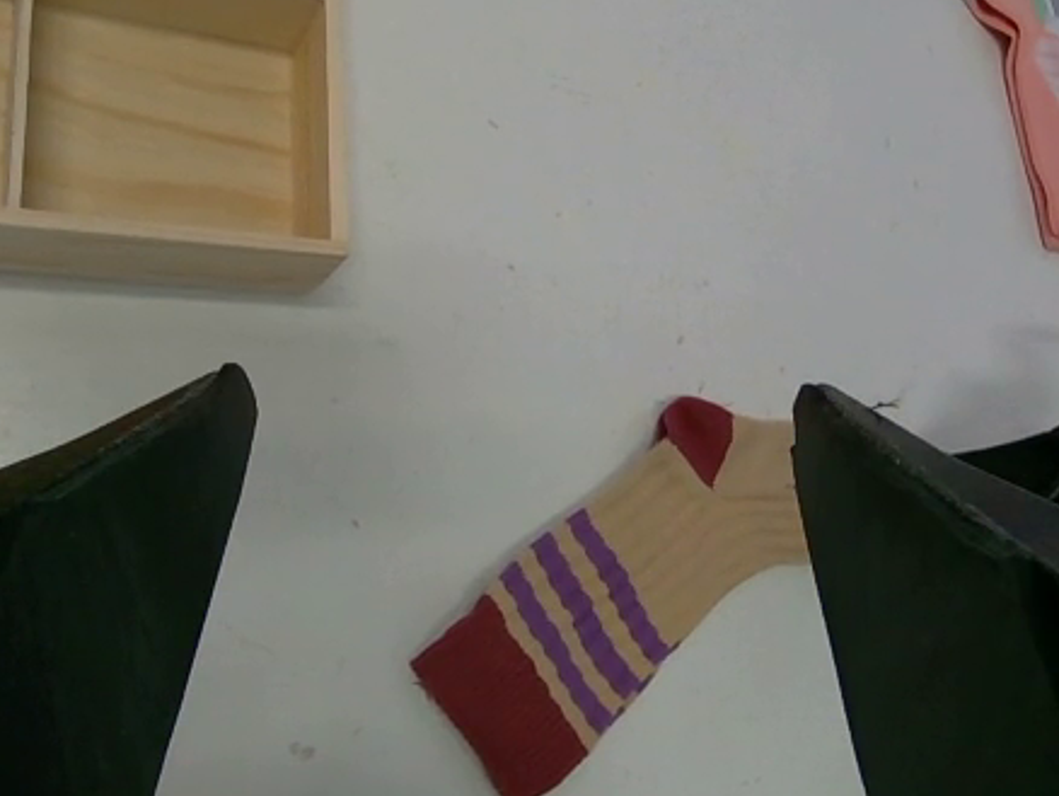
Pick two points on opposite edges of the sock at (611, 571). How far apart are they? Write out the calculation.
True span: about 8.2 cm
Endpoints: (563, 518), (678, 645)
Span in pixels = sqrt((678 - 563)^2 + (645 - 518)^2) = 171 px
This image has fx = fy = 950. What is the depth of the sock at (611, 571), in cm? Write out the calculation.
Depth = focal length * true span / span in pixels = 950 * 8.2 / 171 = 45.6 cm
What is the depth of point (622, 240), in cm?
50.0
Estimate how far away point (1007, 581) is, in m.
0.080
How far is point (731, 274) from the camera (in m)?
0.534
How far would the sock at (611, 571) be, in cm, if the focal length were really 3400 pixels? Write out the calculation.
Depth = focal length * true span / span in pixels = 3400 * 8.2 / 171 = 163.0 cm
